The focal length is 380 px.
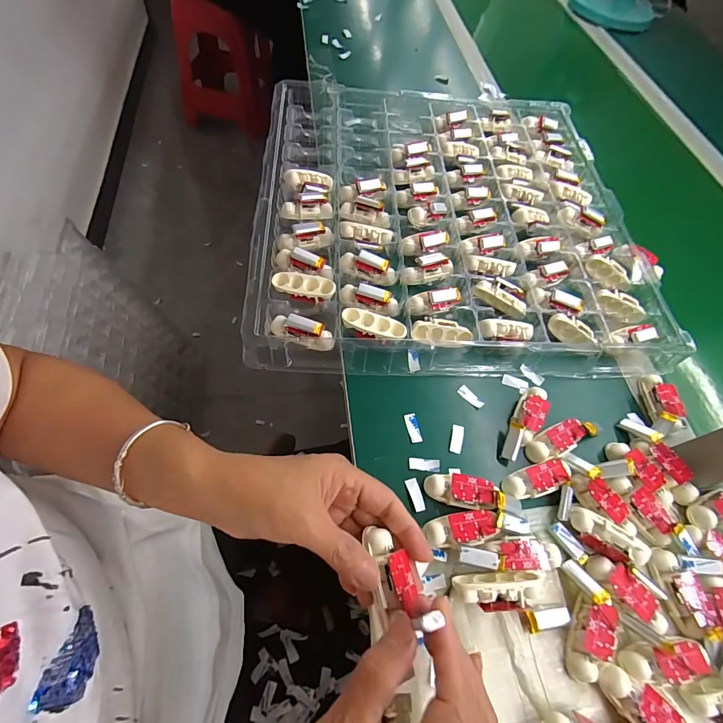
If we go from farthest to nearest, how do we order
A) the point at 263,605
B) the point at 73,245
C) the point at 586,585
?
the point at 73,245 > the point at 263,605 > the point at 586,585

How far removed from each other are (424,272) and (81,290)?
28.86 inches

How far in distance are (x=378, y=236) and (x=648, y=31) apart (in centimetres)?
100.4

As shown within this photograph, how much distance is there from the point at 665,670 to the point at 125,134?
2.003 m

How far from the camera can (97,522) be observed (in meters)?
0.311

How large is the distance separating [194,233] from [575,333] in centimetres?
140.0

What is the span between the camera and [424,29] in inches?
43.30

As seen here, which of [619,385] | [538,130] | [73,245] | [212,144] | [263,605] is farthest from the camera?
[212,144]

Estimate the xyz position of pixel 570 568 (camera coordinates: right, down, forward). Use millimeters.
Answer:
(166, 165, 302)

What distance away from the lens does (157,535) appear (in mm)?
344

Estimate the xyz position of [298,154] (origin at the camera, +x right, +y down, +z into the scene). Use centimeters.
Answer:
(-8.8, -28.7, 52.6)

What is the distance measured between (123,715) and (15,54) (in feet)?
5.180

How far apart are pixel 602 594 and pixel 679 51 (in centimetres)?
127.1

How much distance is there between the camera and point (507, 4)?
121.7cm

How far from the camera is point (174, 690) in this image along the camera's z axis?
29.2cm

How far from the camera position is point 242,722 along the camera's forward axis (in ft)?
1.151

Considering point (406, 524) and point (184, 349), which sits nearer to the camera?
point (406, 524)

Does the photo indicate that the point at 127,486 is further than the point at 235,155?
No

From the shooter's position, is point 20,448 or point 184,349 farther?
point 184,349

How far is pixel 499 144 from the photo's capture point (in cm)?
53.4

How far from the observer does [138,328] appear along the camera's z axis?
96.0 cm

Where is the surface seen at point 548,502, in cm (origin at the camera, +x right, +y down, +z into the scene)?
(16.4, 12.4, 33.3)

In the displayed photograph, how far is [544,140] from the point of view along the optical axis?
561 millimetres
